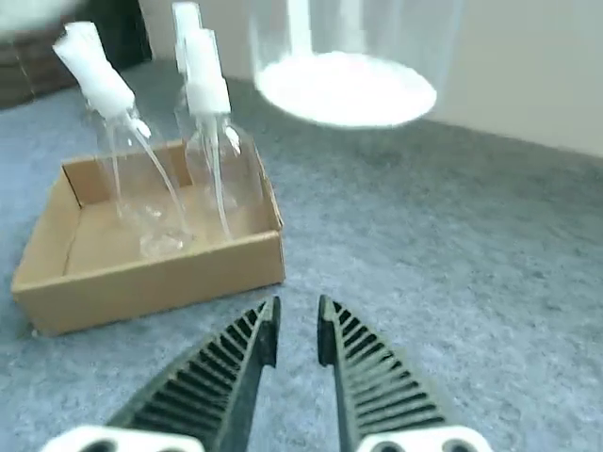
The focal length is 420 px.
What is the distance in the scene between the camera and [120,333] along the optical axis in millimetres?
255

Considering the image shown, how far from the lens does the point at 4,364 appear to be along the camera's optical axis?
0.242m

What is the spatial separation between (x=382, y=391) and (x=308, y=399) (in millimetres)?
138

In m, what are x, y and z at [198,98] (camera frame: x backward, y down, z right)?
(-0.227, -0.068, -0.061)

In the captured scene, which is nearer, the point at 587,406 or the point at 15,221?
the point at 587,406

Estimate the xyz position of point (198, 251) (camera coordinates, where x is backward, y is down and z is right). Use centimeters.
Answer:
(-24.7, 1.5, -6.6)

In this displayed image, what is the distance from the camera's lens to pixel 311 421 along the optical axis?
207 mm

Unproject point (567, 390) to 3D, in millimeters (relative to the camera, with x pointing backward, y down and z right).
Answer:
(-212, 82, 127)

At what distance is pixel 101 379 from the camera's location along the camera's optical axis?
0.231m

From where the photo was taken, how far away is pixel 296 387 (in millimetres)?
221

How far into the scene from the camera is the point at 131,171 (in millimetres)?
280

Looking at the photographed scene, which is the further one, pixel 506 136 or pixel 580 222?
pixel 506 136

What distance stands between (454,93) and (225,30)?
1.064ft

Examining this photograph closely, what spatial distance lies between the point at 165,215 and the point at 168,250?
0.034m

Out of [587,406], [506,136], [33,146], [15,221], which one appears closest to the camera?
[587,406]

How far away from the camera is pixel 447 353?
0.233m

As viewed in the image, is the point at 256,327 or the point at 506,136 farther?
the point at 506,136

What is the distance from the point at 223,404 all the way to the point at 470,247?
0.819ft

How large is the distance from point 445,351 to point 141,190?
0.736 feet

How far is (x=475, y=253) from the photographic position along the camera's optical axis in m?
0.293

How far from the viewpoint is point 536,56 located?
14.72 inches

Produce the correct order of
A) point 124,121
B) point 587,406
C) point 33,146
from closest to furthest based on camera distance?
point 587,406 → point 124,121 → point 33,146

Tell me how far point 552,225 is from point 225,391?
298 mm
